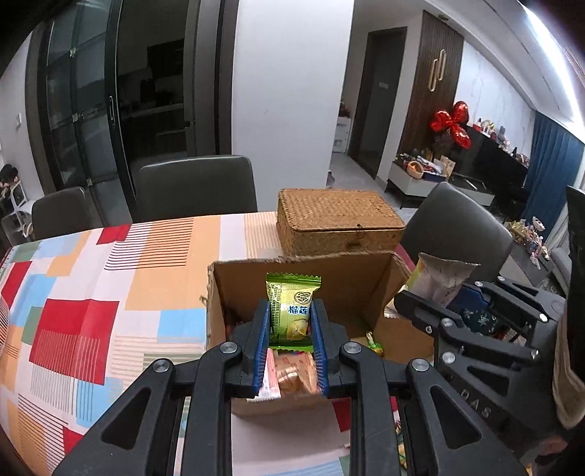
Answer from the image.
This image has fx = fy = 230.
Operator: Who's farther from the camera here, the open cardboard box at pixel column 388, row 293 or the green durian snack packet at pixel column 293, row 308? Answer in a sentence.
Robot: Checking the open cardboard box at pixel column 388, row 293 against the green durian snack packet at pixel column 293, row 308, the farther from the camera turns out to be the open cardboard box.
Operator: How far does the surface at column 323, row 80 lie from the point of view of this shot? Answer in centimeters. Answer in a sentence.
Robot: In camera coordinates, the surface at column 323, row 80 has a depth of 96.7 centimeters.
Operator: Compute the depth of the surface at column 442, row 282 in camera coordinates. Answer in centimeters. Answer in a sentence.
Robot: From the lens, the surface at column 442, row 282 is about 11.7 centimeters away.
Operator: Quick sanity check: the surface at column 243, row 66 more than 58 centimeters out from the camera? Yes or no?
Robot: yes
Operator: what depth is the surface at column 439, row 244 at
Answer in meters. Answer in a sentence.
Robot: From the lens, the surface at column 439, row 244 is about 0.649 meters away.
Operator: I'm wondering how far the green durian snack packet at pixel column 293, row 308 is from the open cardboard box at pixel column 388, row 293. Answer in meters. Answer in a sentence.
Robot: The real-world distance between the open cardboard box at pixel column 388, row 293 and the green durian snack packet at pixel column 293, row 308 is approximately 0.224 meters.
